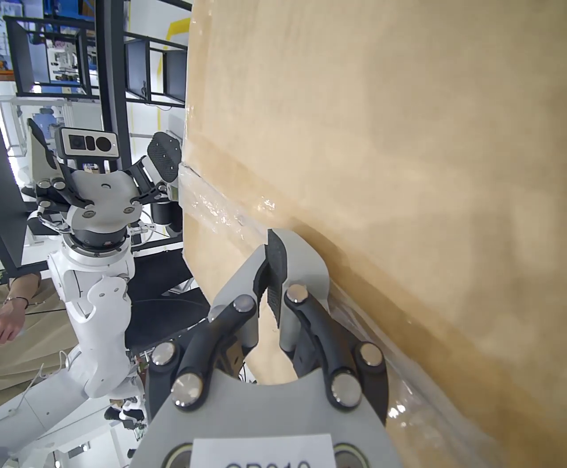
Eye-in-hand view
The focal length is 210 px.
Q: From the camera's point of view, which is nearer: the spot at pixel (167, 192) or the spot at pixel (166, 352)?
A: spot at pixel (166, 352)
Q: What distance separates the spot at pixel (121, 332) from the camera? (in millimetres) No need to be exact.
A: 362
Q: Who's closer to the camera, the spot at pixel (406, 318) or the spot at pixel (84, 271)?
A: spot at pixel (406, 318)
Q: What's the spatial distance between the spot at pixel (122, 309) and the spot at pixel (121, 332)? (in millimetres) No need to be exact.
A: 59
Q: is the spot at pixel (300, 288) more distant from the lens than the spot at pixel (122, 309)
A: No
Q: From the spot at pixel (300, 288), how far is the spot at pixel (406, 318)? (in millimetres) No need to be exact.
A: 49
